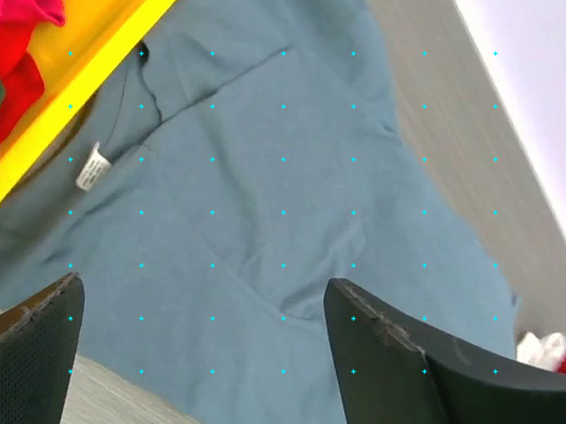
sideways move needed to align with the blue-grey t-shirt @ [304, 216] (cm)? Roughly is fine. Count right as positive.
8
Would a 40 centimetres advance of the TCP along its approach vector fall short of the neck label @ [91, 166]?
no
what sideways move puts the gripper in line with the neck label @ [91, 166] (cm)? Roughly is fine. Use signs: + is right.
-8
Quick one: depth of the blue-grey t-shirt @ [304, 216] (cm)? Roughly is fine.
42
